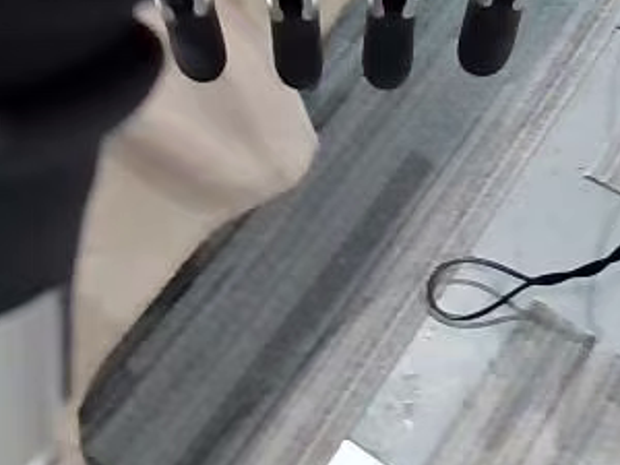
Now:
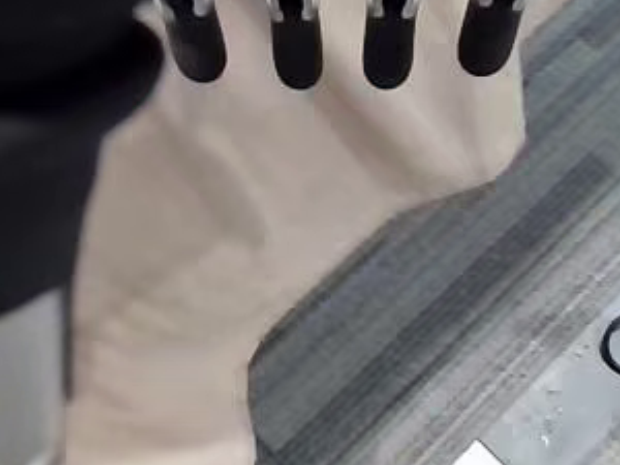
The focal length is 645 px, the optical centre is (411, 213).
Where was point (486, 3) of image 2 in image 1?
on the gripper
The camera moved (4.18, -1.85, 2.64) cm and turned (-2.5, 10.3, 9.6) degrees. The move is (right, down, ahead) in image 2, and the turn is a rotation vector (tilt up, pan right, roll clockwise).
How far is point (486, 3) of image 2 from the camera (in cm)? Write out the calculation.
Same point in image 1: it moves with the camera, so can't triangulate
Depth ≈ 15.8 cm
